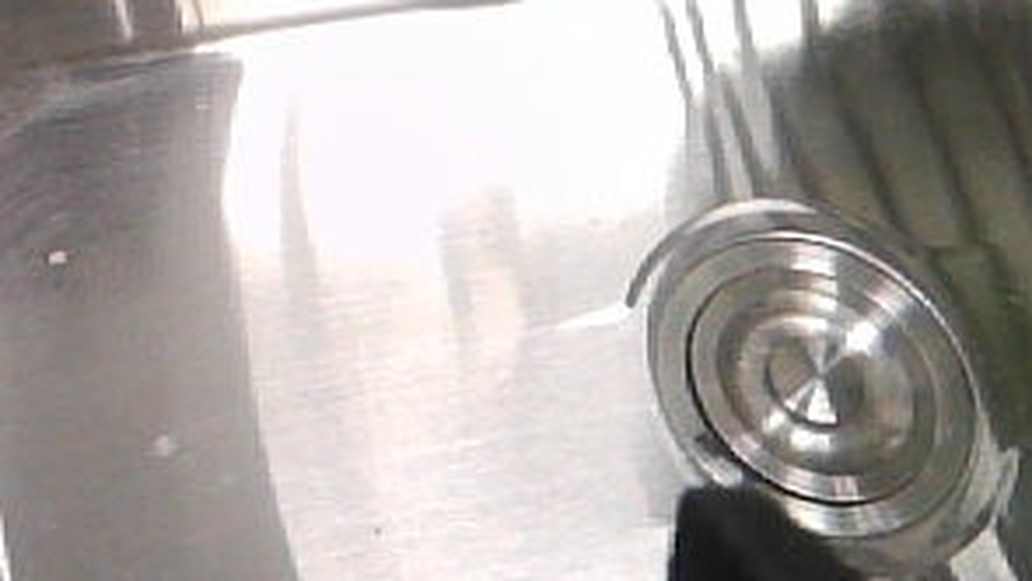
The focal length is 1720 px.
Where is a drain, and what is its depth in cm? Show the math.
Position in the image: (813, 372)
Opposite edges: (707, 217), (934, 558)
Apparent size = sqrt((934 - 707)^2 + (558 - 217)^2) = 410 px
True size: about 13.4 cm
Distance from the camera = focal length * true size / apparent size = 1720 * 13.4 / 410 = 56.2 cm
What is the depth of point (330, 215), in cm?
58.9
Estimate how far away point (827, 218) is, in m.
0.618
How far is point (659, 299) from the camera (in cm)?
59.3
